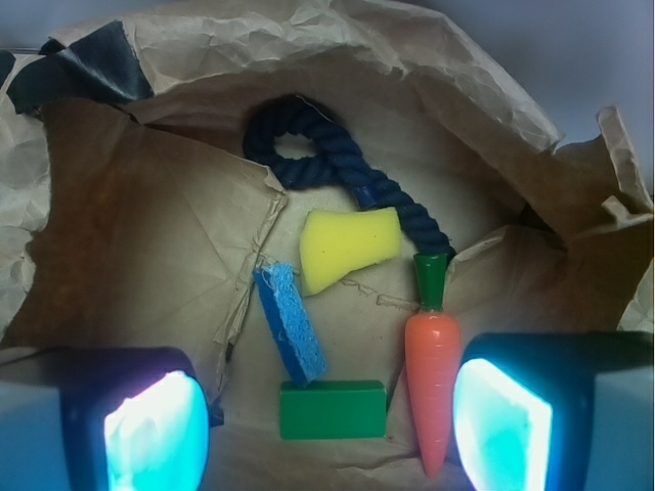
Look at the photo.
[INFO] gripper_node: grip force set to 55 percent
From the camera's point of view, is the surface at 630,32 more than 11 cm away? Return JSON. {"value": true}
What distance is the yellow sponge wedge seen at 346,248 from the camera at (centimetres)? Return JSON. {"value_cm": 17.4}
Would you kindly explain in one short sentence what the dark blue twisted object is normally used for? Rope is normally used for tying, pulling or securing things.
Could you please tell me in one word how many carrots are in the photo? One
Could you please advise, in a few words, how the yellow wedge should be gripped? Gently, as it looks soft.
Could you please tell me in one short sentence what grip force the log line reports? The log line reports a grip force of 55 percent.
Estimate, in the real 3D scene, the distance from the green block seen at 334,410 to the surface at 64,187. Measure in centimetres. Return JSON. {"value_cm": 18.0}
